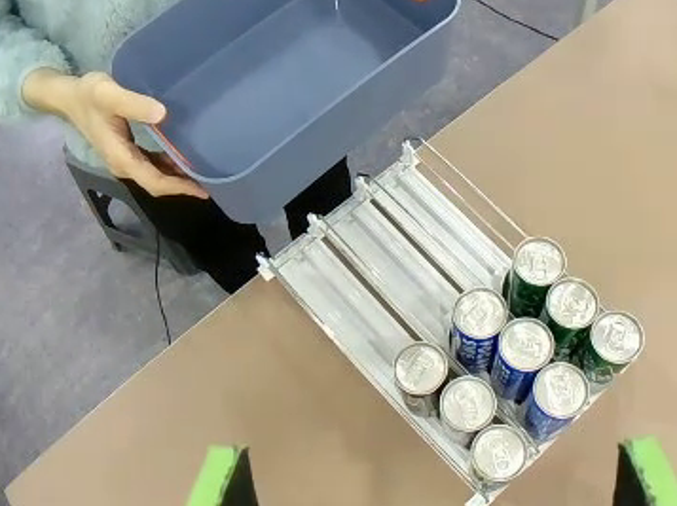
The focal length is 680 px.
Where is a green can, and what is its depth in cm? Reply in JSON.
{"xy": [613, 345], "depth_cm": 61.5}
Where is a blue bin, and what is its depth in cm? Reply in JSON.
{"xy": [279, 65], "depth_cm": 64.7}
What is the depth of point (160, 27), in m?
0.566
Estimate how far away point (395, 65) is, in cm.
55.5
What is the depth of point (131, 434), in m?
0.712
